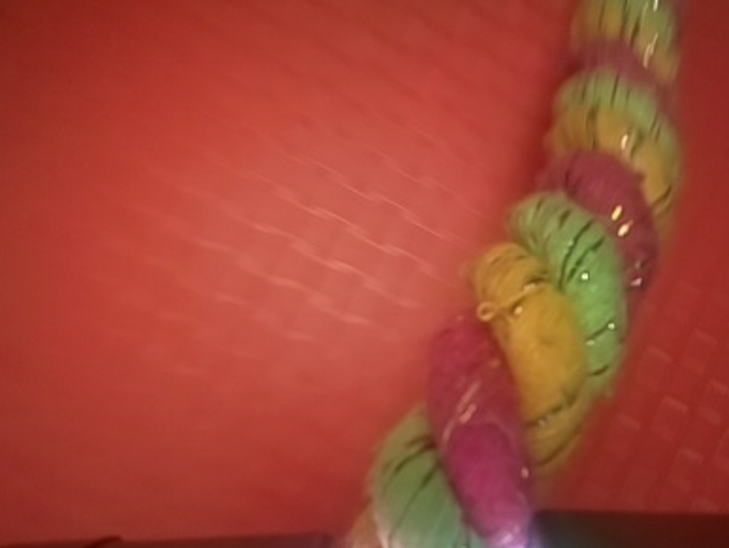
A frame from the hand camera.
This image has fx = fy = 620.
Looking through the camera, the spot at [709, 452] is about 0.132 meters away.
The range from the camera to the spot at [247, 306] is 0.137 meters.
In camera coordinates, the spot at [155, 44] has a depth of 0.145 meters.
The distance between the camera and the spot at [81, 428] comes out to 0.132 meters.
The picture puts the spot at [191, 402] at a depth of 0.133 meters.
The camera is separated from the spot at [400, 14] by 0.147 meters.
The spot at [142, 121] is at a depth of 0.142 meters.
